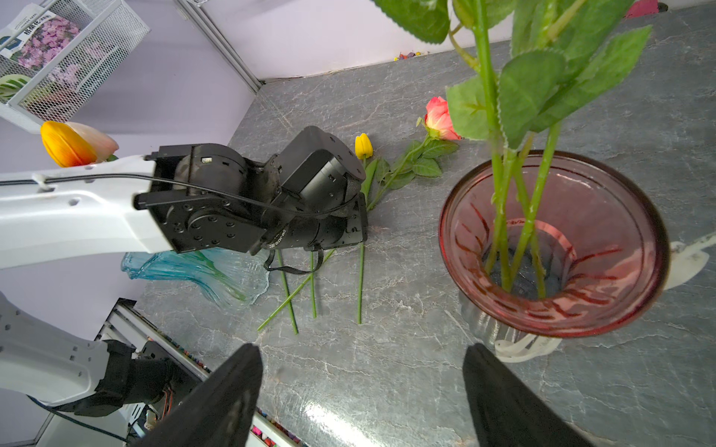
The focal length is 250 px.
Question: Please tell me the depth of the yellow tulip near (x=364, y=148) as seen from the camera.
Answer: 18.8 inches

